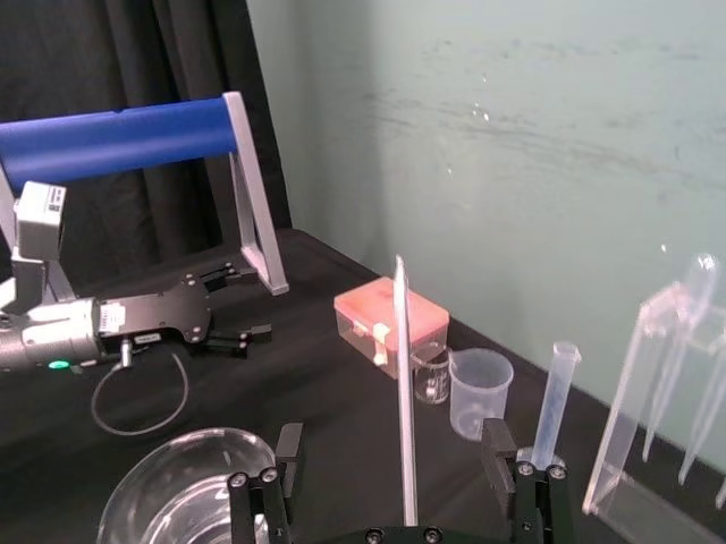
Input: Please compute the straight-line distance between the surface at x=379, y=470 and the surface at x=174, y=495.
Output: Approx. 17.6 cm
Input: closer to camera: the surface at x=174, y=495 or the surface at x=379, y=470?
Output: The surface at x=174, y=495
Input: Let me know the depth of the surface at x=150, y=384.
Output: Approx. 50.5 cm
